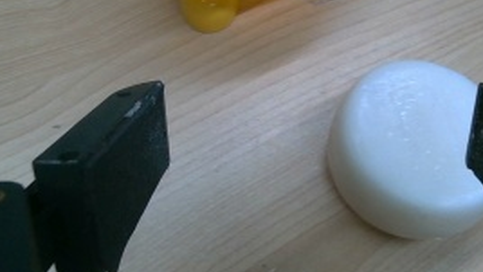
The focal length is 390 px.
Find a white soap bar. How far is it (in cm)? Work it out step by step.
Position in the image: (404, 146)
Edge pixels: (391, 62), (418, 240)
Size in the image = sqrt((418 - 391)**2 + (240 - 62)**2) = 180 px
Real size ~ 6.6 cm
Depth = focal length * real size / size in the image = 390 * 6.6 / 180 = 14.3 cm
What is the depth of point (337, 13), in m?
0.217
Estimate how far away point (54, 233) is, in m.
0.065
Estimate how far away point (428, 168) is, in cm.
13.4
